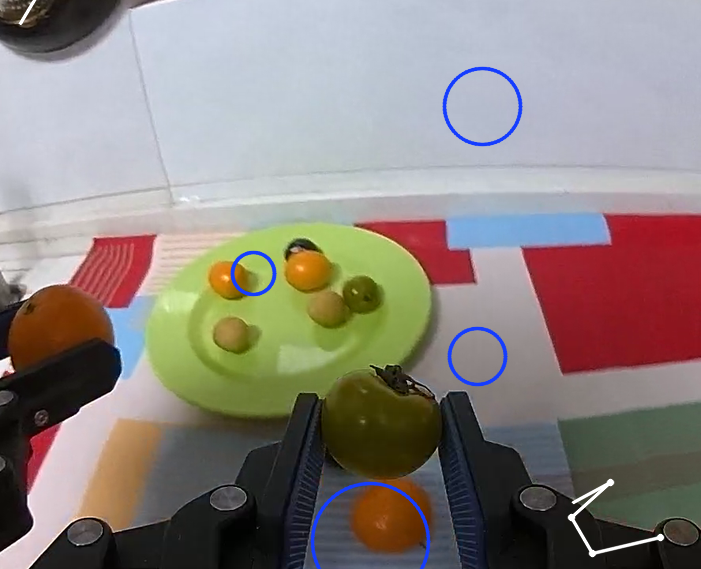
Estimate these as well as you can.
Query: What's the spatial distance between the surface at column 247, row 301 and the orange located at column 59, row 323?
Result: Just about 0.258 meters.
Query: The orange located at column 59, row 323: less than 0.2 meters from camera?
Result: Yep
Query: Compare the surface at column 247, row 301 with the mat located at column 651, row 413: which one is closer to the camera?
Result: The mat located at column 651, row 413 is in front.
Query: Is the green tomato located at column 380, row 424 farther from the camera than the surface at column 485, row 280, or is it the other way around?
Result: The surface at column 485, row 280 is farther.
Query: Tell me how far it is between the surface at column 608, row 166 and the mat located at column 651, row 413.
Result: Around 0.254 meters, point to point.
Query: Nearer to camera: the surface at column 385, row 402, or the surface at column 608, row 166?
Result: Should be the surface at column 385, row 402.
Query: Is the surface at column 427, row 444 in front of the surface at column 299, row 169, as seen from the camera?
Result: Yep
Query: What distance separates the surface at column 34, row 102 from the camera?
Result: I'd say 0.409 meters.
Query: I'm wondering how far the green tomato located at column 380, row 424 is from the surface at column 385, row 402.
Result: It's about 0.005 meters.
